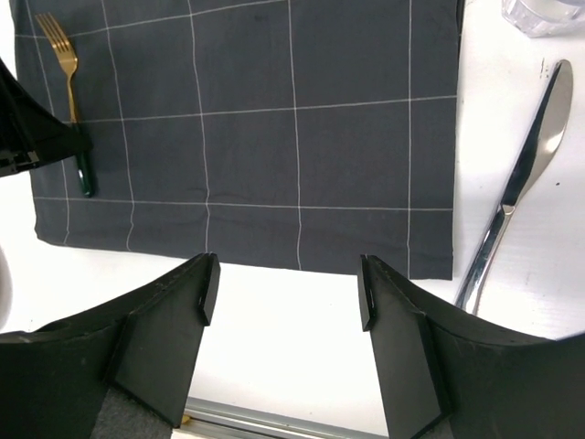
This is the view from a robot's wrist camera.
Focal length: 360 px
Question: what is distance of the knife at (521, 184) to the camera
Measure in cm. Just the number.
Answer: 27.8

Question: Now determine: point (346, 150) or the dinner table at (274, 366), which is farther from the camera?
Answer: dinner table at (274, 366)

Question: Length of the straight line joining the dinner table at (274, 366) and the knife at (521, 184)? Measure in cm. Just the number.
Answer: 29.2

Question: point (392, 222) or point (133, 279) nearer to camera
Answer: point (392, 222)

Question: Please estimate how far point (370, 353) lies from point (149, 98). Measure in cm. Just the number.
Answer: 33.8

Question: is point (370, 353) closer than 80 centimeters to the camera
(Y/N)
Answer: Y

Question: what is distance of point (469, 207) to the camera
Measure in cm. Just the number.
Answer: 29.3

Question: Report the depth value at point (149, 98). Measure in cm. Just the number.
Answer: 36.5

